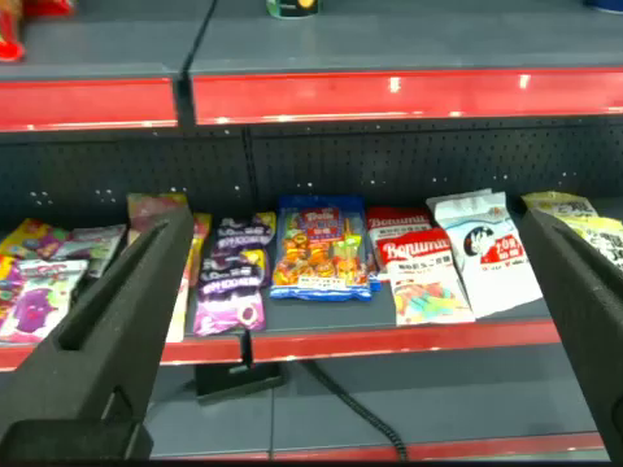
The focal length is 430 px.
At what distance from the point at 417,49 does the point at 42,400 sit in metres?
0.402

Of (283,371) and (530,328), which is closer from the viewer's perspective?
(530,328)

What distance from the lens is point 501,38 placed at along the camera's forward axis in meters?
0.414

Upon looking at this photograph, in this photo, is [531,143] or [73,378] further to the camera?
[531,143]

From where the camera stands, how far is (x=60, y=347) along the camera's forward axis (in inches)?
3.17

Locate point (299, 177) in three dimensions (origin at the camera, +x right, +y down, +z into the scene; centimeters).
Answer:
(-2.4, -10.4, 79.5)

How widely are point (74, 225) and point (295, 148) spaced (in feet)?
1.581

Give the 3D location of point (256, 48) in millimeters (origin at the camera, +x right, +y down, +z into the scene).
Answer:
(-51, -171, 396)

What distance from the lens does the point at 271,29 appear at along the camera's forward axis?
44.1 centimetres

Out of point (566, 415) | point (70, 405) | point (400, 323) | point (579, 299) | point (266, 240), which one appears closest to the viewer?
point (70, 405)

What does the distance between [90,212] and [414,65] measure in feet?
2.365

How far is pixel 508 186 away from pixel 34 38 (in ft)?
2.593

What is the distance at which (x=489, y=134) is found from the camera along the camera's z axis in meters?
0.751

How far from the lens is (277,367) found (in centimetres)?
98.5

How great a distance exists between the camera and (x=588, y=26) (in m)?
0.435

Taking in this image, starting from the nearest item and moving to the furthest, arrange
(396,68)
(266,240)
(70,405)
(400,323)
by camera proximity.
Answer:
(70,405) → (396,68) → (400,323) → (266,240)

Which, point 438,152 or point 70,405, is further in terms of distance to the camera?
point 438,152

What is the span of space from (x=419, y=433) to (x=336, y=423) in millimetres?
185

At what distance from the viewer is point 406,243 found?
0.715m

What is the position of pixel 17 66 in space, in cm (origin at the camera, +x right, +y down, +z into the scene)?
(-26.4, -15.0, 39.1)

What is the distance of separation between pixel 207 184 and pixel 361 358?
0.560 metres

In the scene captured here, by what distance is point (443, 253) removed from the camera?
693 millimetres

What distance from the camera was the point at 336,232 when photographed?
0.748m
